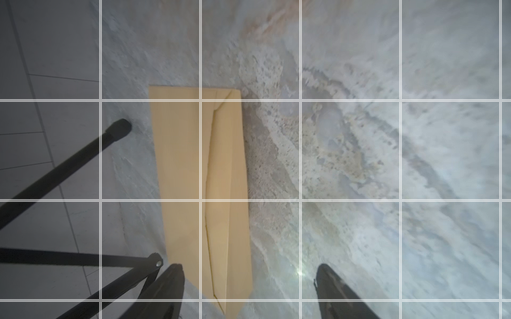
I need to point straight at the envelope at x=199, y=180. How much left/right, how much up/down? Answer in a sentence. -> Slide 1.8 in to the left and 0.2 in up.
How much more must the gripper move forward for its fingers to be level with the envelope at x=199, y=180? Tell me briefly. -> Looks like 3.3 in.
